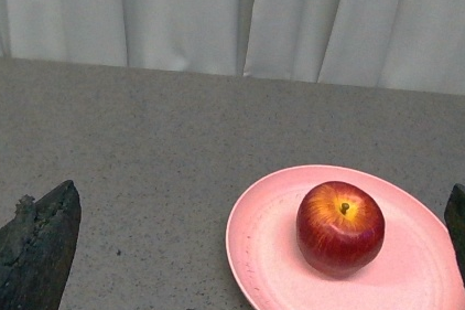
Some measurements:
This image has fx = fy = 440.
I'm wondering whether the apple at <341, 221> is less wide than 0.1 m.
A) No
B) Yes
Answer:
B
